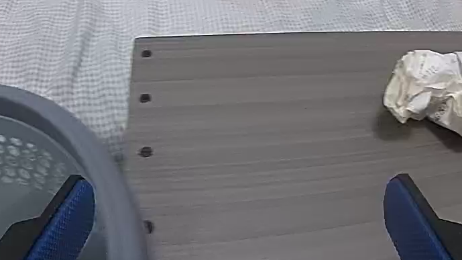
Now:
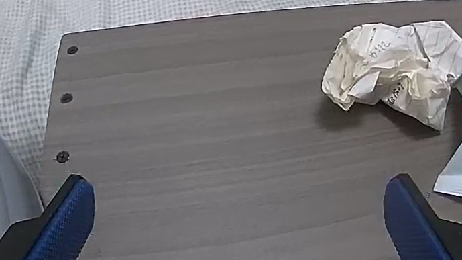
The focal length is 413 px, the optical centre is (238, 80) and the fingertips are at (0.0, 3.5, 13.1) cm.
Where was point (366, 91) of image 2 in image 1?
[420, 107]
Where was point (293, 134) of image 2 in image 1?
[356, 141]
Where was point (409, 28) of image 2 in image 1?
[453, 55]
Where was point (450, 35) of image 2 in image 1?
out of view
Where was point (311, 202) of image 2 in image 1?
[373, 199]
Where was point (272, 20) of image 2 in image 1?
[329, 40]
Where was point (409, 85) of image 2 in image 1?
[454, 104]
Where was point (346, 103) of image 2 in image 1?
[403, 117]
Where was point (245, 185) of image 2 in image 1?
[317, 182]
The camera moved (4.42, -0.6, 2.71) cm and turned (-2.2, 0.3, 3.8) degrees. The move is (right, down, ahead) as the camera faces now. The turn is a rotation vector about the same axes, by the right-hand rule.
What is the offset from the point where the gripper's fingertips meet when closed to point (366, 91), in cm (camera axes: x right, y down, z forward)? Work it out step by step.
In image 1: (420, 107)
Lens distortion: too large to triangulate
Depth by eye ≈ 20.8 cm
Right of the camera ≈ 6.6 cm
Down from the camera ≈ 0.5 cm
From the fingertips = (right, down, depth) - fingertips = (6.6, 0.5, 20.8) - (0.0, 3.5, 13.1) = (6.6, -3.0, 7.7) cm
Between the fingers? no
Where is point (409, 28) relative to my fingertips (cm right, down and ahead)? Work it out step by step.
In image 1: (453, 55)
Lens distortion: too large to triangulate
Depth by eye ≈ 23.7 cm
Right of the camera ≈ 10.5 cm
Down from the camera ≈ -3.2 cm
From the fingertips = (right, down, depth) - fingertips = (10.5, -3.2, 23.7) - (0.0, 3.5, 13.1) = (10.5, -6.7, 10.6) cm
Between the fingers? no
